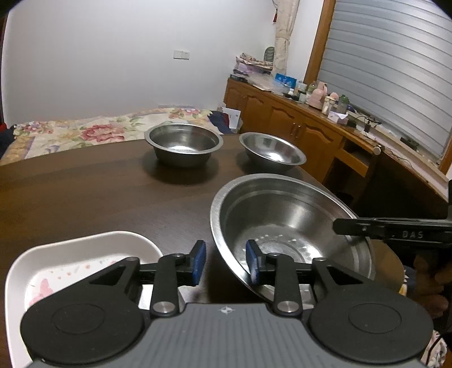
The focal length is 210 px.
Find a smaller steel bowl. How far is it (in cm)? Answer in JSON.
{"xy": [175, 142], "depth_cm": 38.1}
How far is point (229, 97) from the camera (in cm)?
219.3
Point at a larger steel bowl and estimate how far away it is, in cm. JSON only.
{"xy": [289, 216], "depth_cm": 25.1}
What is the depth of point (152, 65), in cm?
168.4
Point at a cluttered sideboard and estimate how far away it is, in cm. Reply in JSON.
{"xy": [342, 160], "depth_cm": 120.3}
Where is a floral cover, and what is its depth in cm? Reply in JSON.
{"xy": [112, 130], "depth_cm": 101.5}
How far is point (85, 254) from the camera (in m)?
0.156
